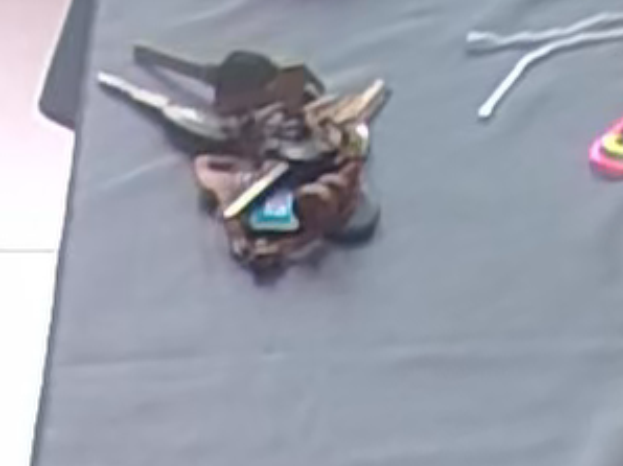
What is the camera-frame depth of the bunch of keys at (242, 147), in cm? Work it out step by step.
Opposite edges: (97, 83), (386, 83)
True span across the line of sight ≈ 11.4 cm
Apparent span = 386 - 97 = 289 px
Focal length ≈ 1440 px
Depth = focal length * true span / apparent span = 1440 * 11.4 / 289 = 56.8 cm
